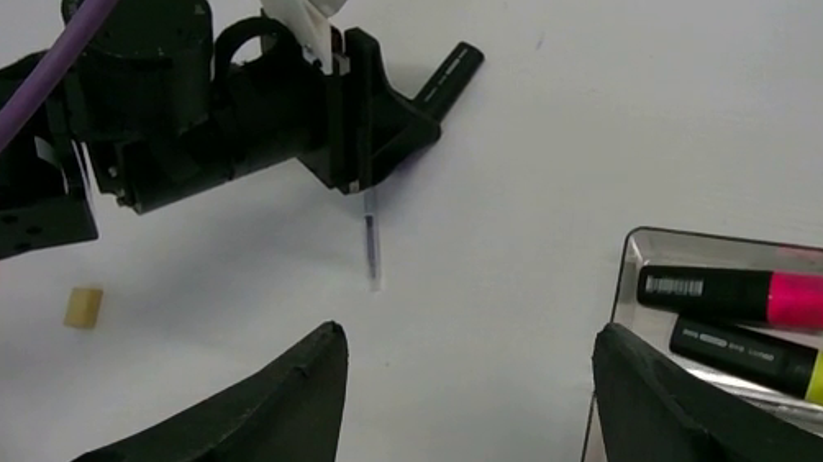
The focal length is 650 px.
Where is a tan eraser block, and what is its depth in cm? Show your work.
Pixel: (86, 310)
Edges: (78, 328), (87, 288)
Size in the image = √((87 - 78)² + (328 - 288)²) = 41 px
Actual size ≈ 3.3 cm
Distance = focal length × actual size / size in the image = 650 × 3.3 / 41 = 52.3 cm
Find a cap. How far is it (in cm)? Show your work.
Pixel: (451, 72)
Edges: (426, 111), (474, 47)
Size in the image = √((474 - 426)² + (111 - 47)²) = 80 px
Actual size ≈ 5.9 cm
Distance = focal length × actual size / size in the image = 650 × 5.9 / 80 = 47.9 cm
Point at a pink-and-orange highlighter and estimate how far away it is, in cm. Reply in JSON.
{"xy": [799, 303], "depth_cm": 32.4}
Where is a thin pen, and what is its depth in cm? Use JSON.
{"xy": [374, 244], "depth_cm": 45.6}
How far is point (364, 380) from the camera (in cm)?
43.1
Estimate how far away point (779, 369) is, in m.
0.331
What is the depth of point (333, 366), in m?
0.134
